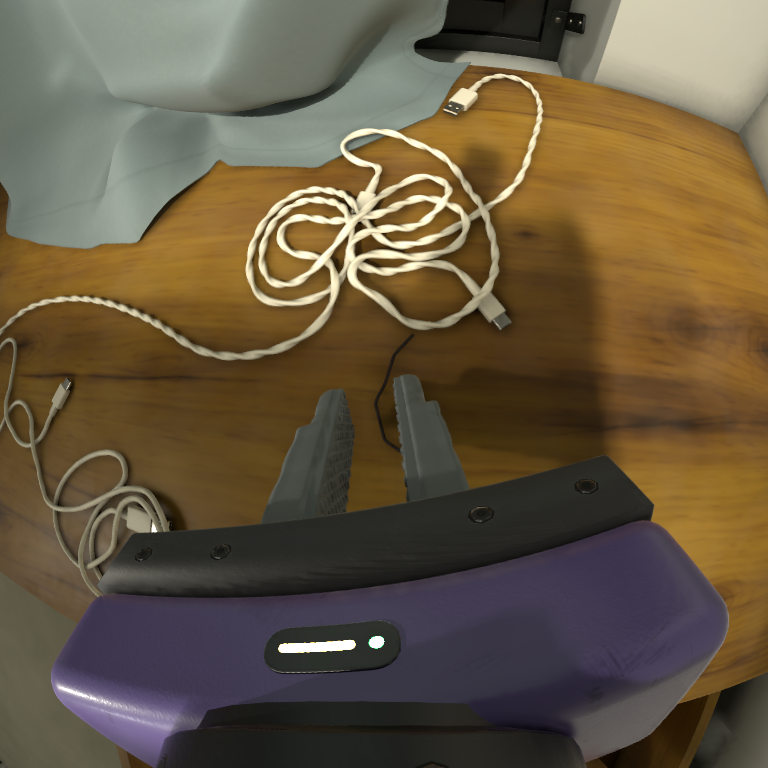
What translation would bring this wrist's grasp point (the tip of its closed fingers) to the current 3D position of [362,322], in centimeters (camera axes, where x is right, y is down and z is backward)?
(-0.7, -4.5, -3.5)

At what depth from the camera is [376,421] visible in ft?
0.683

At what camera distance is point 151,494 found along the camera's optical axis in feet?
0.676

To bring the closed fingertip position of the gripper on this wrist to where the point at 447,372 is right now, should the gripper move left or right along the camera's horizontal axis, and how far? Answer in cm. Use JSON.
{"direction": "right", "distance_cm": 3.9}

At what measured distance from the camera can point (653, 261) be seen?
0.694 ft

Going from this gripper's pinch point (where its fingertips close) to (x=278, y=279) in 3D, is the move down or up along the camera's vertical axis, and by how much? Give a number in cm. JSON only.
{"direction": "up", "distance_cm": 7.5}

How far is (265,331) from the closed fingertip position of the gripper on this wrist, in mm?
87

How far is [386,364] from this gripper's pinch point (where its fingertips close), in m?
0.036

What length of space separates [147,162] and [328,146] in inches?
5.85

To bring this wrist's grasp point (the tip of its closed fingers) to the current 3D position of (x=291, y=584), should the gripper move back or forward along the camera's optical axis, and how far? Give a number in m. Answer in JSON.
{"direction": "back", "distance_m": 0.127}

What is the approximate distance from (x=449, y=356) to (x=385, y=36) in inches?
10.18

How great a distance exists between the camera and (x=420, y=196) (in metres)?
0.230

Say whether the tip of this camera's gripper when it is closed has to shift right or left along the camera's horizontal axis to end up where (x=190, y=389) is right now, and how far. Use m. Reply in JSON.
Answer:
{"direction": "left", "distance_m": 0.114}

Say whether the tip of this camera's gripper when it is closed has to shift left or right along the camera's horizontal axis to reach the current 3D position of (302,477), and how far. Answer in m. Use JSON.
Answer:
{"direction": "left", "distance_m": 0.019}

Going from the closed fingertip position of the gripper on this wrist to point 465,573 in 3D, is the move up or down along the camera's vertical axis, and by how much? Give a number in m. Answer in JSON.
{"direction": "down", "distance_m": 0.018}

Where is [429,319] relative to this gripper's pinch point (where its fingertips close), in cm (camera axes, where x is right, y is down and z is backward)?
(3.0, -4.6, -3.2)

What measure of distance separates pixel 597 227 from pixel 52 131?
0.534 metres

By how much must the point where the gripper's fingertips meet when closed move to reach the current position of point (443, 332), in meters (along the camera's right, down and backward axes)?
(0.038, -0.039, -0.029)

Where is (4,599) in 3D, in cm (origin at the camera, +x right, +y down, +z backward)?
(-167.0, 94.8, -95.8)

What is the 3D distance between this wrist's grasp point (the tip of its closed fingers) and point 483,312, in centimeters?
8.2
